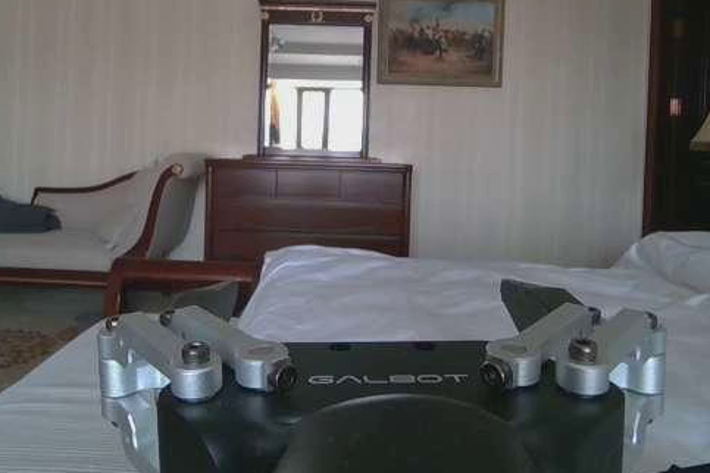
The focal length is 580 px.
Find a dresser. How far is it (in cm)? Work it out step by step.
Pixel: (266, 203)
Edge pixels: (207, 208), (410, 211)
Apparent size = √((410 − 207)² + (211 − 208)²) = 203 px
True size ≈ 114.2 cm
Depth = focal length × true size ÷ apparent size = 580 × 114.2 ÷ 203 = 326.3 cm
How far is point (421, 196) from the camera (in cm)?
375.2
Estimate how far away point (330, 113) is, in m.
3.71
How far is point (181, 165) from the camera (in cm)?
299.6
